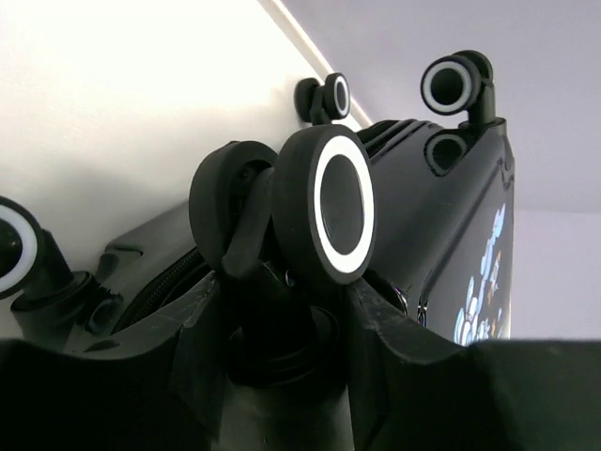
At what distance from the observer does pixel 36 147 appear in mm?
215

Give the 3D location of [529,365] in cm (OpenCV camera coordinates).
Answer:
(2.0, 1.2, 3.2)

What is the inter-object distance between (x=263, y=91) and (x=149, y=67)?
0.13 meters

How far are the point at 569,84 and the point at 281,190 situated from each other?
0.46 m

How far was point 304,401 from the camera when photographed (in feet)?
0.39

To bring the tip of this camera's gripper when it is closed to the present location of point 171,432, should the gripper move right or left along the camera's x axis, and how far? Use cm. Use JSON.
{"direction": "left", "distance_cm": 2.1}

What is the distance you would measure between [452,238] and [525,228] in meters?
0.78

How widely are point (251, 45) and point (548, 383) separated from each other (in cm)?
38.7

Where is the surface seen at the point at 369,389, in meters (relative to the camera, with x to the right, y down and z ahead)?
(0.016, 0.037, 0.084)

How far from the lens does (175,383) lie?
77mm

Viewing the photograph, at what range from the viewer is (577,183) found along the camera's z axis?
0.63m

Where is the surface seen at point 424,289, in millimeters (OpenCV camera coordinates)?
(63, 31, 186)

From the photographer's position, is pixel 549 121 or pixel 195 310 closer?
pixel 195 310

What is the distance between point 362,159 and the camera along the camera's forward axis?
13.8 cm

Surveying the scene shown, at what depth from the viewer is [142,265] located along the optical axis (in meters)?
0.20

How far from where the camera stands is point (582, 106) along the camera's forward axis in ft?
1.45

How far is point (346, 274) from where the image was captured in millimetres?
123

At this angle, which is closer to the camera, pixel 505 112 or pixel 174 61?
pixel 174 61

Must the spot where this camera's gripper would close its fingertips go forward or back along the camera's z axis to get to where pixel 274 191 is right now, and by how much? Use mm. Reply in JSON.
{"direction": "back", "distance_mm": 35}

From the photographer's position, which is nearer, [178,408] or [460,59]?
[178,408]

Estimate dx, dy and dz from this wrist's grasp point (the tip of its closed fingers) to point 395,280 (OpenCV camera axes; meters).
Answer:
(0.051, 0.008, 0.026)

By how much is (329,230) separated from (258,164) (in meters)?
0.05

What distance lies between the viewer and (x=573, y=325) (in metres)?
0.77

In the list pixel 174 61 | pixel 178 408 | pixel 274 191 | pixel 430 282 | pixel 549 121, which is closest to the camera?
pixel 178 408

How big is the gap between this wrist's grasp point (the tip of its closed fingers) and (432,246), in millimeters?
97

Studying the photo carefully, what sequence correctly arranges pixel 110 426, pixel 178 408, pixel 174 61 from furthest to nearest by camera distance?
pixel 174 61 → pixel 178 408 → pixel 110 426

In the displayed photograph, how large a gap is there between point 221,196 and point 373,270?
0.09 m
